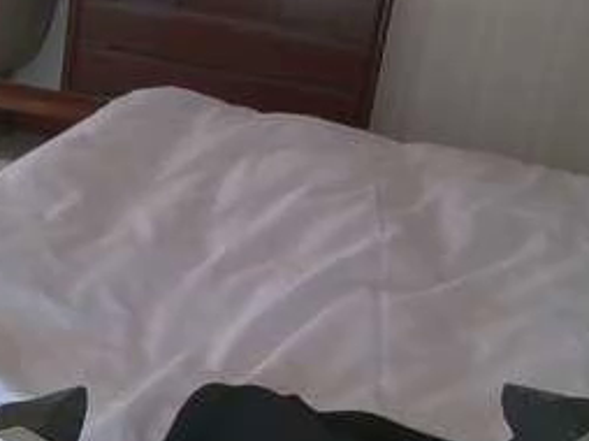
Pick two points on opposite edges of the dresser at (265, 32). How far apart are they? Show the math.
True size ≈ 111.8 cm
Edge pixels: (71, 10), (384, 47)
Apparent size = sqrt((384 - 71)^2 + (47 - 10)^2) = 315 px
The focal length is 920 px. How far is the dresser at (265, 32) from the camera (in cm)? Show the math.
Depth = focal length * true size / apparent size = 920 * 111.8 / 315 = 326.5 cm
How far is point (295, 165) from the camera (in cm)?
139.5
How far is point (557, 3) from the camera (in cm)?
355.6
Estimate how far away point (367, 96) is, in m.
3.260
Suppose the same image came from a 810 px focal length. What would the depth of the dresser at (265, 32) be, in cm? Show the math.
Depth = focal length * true size / apparent size = 810 * 111.8 / 315 = 287.5 cm
